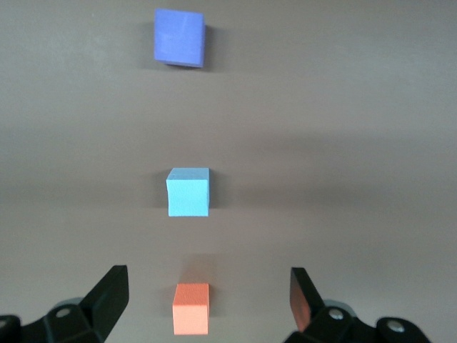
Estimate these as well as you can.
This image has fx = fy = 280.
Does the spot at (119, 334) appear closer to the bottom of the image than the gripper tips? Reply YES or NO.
YES
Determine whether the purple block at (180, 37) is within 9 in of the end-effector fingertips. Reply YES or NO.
NO
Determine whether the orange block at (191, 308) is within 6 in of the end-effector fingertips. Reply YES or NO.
NO
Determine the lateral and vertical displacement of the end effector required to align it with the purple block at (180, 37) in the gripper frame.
left: 2.0 in, up: 8.3 in
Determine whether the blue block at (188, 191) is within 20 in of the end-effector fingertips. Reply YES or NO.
YES
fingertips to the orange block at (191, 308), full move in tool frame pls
left: 2.2 in, down: 8.3 in, forward: 11.5 in
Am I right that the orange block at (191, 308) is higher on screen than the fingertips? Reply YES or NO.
NO
